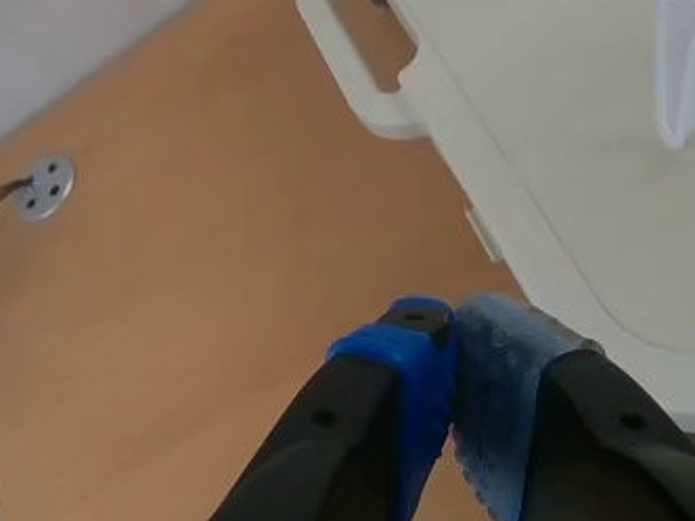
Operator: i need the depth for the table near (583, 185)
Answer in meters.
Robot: 0.332 m
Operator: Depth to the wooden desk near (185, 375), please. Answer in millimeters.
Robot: 653 mm
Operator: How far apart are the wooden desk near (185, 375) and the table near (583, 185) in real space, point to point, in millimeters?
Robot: 410 mm
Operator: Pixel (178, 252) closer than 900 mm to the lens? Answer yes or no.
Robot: yes
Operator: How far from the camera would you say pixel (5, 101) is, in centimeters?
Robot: 86.2 cm
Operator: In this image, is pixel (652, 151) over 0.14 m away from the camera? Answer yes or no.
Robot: yes
